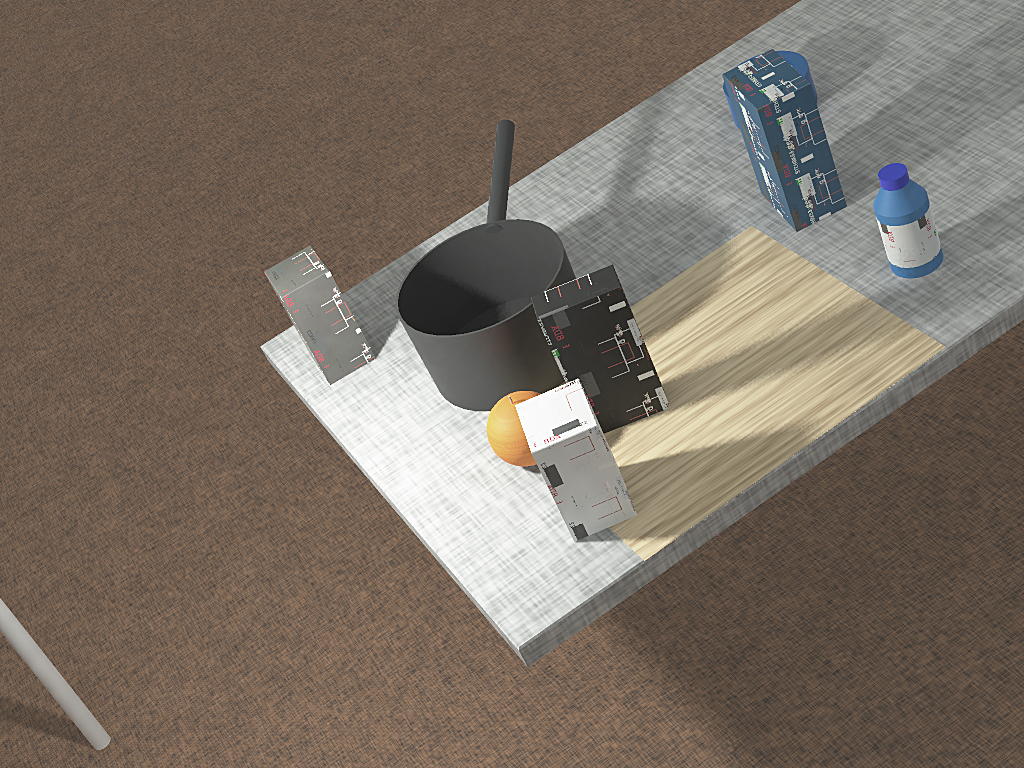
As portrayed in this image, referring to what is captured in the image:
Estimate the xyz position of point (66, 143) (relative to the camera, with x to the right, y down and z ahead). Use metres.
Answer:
(-1.064, -0.575, 4.335)

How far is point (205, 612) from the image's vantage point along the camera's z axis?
2884 millimetres

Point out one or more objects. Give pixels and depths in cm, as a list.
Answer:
- bottle (906, 224): 188.7 cm

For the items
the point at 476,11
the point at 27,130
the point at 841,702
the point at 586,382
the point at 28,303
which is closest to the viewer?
the point at 586,382

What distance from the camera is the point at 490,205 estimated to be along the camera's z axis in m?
2.106

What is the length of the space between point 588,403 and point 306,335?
478mm

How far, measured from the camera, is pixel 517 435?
1.877m

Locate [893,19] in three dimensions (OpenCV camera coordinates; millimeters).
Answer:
(488, -467, 2322)

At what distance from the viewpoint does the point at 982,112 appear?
2.108m

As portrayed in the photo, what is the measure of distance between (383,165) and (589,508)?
2046mm

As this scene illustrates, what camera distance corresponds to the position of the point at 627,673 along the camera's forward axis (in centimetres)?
247.8

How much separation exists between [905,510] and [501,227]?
792 millimetres

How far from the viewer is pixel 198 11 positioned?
15.211ft

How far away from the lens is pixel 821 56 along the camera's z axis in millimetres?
2317

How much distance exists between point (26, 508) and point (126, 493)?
21.2cm

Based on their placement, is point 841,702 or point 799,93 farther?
point 841,702

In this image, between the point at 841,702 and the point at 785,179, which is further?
the point at 841,702

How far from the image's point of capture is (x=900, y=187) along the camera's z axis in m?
1.874
